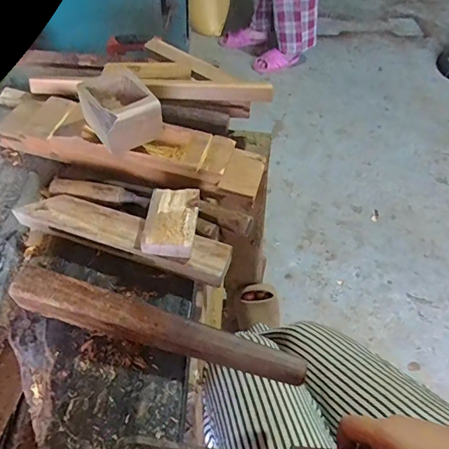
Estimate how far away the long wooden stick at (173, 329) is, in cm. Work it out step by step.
Opposite edges: (11, 281), (303, 378)
Real size ≈ 33.9 cm
Size in pixels = √((303 - 11)² + (378 - 281)²) = 308 px
Focal length ≈ 420 px
Distance = focal length · real size / size in pixels = 420 · 33.9 / 308 = 46.2 cm
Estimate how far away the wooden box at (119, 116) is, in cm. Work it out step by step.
Opposite edges: (103, 72), (134, 148)
Real size ≈ 11.7 cm
Size in pixels = √((134 - 103)² + (148 - 72)²) = 82 px
Distance = focal length · real size / size in pixels = 420 · 11.7 / 82 = 59.9 cm
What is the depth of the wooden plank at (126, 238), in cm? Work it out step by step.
Opposite edges: (16, 207), (227, 273)
Real size ≈ 28.6 cm
Size in pixels = √((227 - 16)² + (273 - 207)²) = 221 px
Distance = focal length · real size / size in pixels = 420 · 28.6 / 221 = 54.4 cm
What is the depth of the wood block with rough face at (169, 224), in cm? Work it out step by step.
Opposite edges: (169, 189), (169, 258)
Real size ≈ 8.6 cm
Size in pixels = 258 - 189 = 69 px
Distance = focal length · real size / size in pixels = 420 · 8.6 / 69 = 52.3 cm
